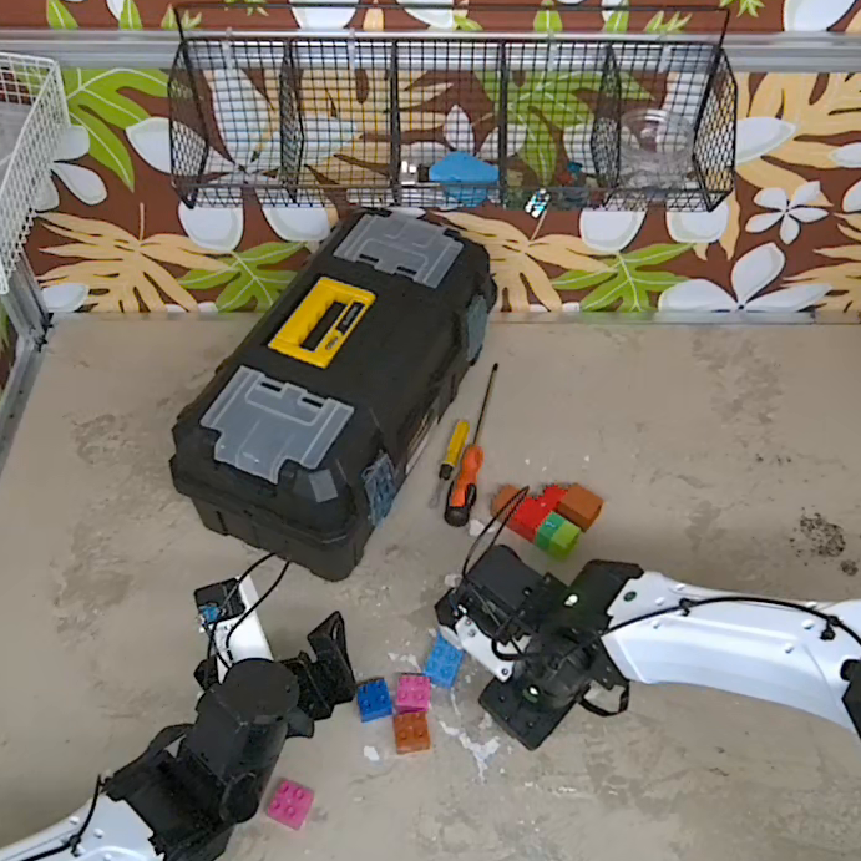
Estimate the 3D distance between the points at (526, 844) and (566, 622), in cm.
29.6
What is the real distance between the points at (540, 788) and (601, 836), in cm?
6.7
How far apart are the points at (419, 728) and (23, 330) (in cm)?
78.0
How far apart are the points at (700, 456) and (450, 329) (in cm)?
34.3
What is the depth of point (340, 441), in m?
0.882
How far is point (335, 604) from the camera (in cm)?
96.9
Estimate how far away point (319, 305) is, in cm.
100.4
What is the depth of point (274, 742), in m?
0.669
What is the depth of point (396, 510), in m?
1.039
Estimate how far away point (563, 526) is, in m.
0.998
